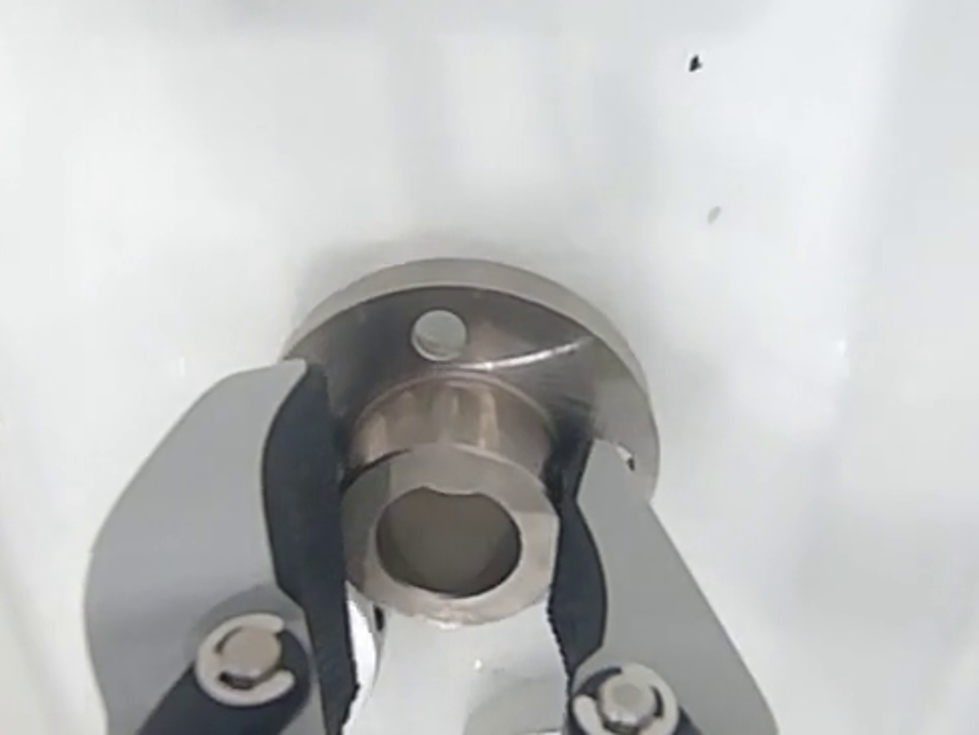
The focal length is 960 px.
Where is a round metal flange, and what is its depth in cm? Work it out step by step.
Pixel: (463, 371)
Edges: (434, 260), (533, 603)
Size in pixels = √((533 - 434)² + (603 - 260)²) = 357 px
Actual size ≈ 4.9 cm
Depth = focal length · actual size / size in pixels = 960 · 4.9 / 357 = 13.2 cm
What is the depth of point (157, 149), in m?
0.128
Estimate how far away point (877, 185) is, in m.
0.121
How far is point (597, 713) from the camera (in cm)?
8.9
